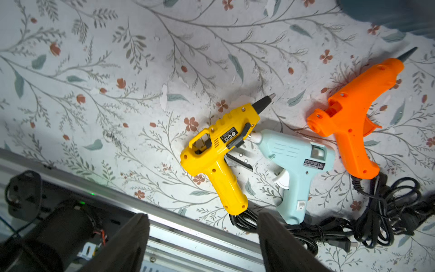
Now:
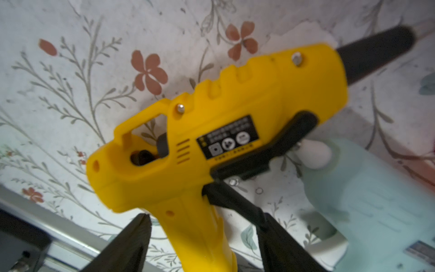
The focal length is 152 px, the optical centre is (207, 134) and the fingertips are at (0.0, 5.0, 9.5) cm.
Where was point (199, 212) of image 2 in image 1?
[224, 167]
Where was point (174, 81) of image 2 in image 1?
[201, 124]
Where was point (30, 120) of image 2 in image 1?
[143, 155]
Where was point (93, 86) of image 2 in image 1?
[170, 134]
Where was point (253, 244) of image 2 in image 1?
[252, 191]
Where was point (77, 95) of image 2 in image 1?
[163, 139]
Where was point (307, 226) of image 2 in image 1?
[274, 173]
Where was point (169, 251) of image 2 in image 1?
[211, 210]
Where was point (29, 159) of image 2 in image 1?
[140, 174]
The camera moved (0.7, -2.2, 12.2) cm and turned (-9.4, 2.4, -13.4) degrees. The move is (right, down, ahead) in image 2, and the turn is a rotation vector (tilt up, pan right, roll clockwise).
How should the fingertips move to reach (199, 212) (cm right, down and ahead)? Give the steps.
Same point in image 1: (224, 167)
Lens distortion: small
Corrected for the turn = (224, 167) rotated by (9.4, -2.4, 13.4) degrees = (212, 144)
Parallax in y = 144 - 212 = -68 px
Pixels from centre = 144 - 134 = 10 px
Depth = (focal length * move down - pixels from centre * move ahead) / parallax = (152 * (-2.2) - 10 * 12.2) / (-68) = (-334.4 - 122) / (-68) = -456.4 / (-68) = 6.7 cm
Right of the camera ~ -0.3 cm
Down from the camera ~ 3.2 cm
Offset = (right, down, depth) - fingertips = (-0.3, 3.2, 6.7) - (0.0, 5.0, 9.5) = (-0.3, -1.8, -2.8) cm
Would the fingertips close on that exact spot? no
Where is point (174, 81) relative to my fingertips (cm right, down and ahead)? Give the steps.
Same point in image 1: (201, 124)
Lens distortion: small
Corrected for the turn = (201, 124) rotated by (9.4, -2.4, 13.4) degrees = (200, 97)
Parallax in x = 200 - 174 = 26 px
Pixels from centre = 200 - 207 = -7 px
Depth = (focal length * move right - pixels from centre * move ahead) / parallax = (152 * 0.7 - (-7) * 12.2) / 26 = (106.4 - (-85.4)) / 26 = 191.8 / 26 = 7.4 cm
Right of the camera ~ -1.6 cm
Down from the camera ~ -2.4 cm
Offset = (right, down, depth) - fingertips = (-1.6, -2.4, 7.4) - (0.0, 5.0, 9.5) = (-1.6, -7.4, -2.1) cm
Would the fingertips close on that exact spot? no
